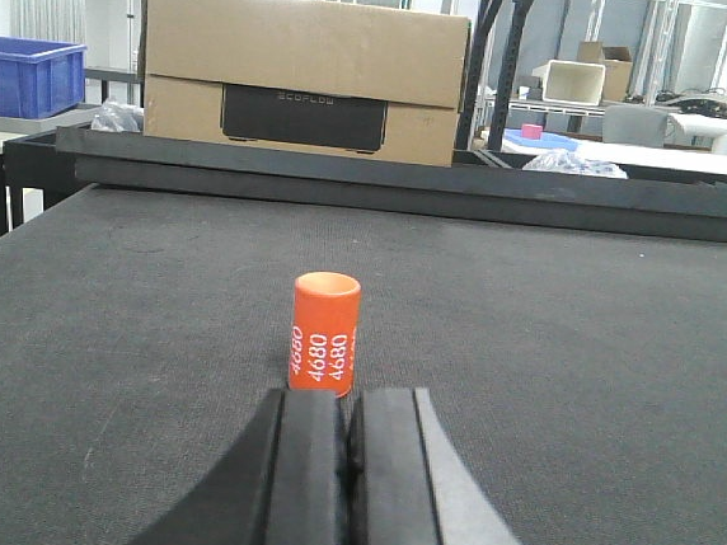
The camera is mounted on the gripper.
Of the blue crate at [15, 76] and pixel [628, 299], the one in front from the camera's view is pixel [628, 299].
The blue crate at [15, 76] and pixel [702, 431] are 138.1 cm apart.
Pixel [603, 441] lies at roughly 43.1 cm from the camera.
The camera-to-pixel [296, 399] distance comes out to 10.2 cm.
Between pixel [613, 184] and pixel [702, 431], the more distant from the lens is pixel [613, 184].
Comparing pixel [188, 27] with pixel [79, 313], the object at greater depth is pixel [188, 27].
